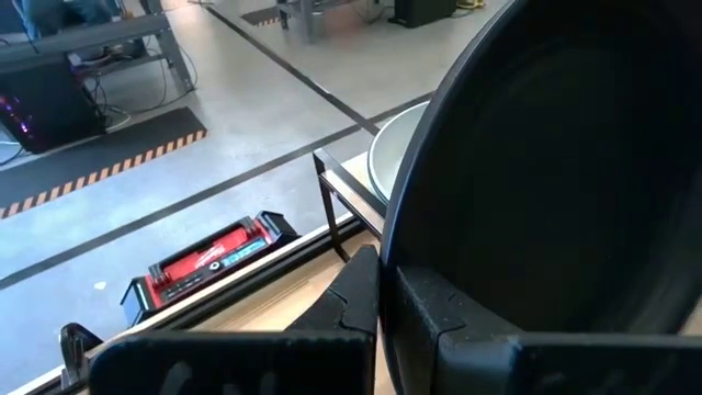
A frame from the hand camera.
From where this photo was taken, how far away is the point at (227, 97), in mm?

2765

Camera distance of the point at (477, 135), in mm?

121

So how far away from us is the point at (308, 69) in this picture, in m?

3.021

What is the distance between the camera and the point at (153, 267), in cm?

108.0

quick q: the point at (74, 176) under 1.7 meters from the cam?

Nope.

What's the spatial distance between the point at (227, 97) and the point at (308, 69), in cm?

72.3

